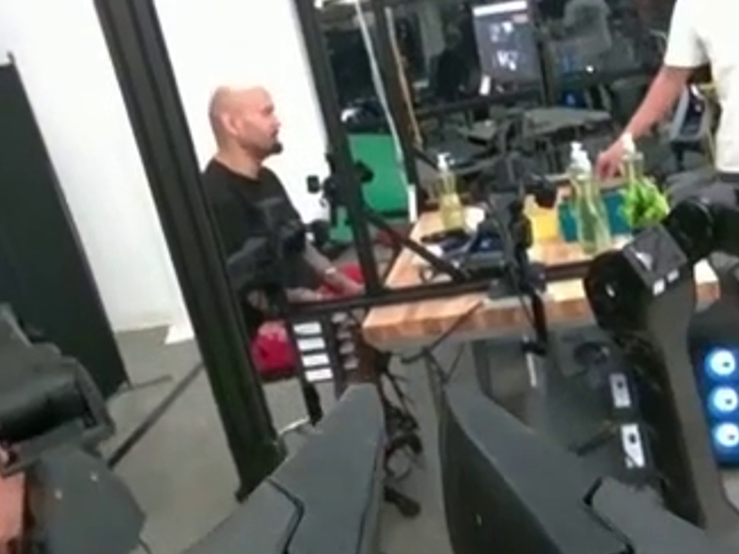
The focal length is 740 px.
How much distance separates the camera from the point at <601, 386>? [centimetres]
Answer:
I'd estimate 236.9 centimetres.
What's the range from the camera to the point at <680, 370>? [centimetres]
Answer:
58.7 centimetres.
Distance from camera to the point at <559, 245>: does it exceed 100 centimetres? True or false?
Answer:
True
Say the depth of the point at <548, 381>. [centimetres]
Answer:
The camera is 250.7 centimetres from the point at <548, 381>.
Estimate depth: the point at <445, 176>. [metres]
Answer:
The depth is 2.315 metres.
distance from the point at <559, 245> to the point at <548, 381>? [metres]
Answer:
Just about 0.755 metres.
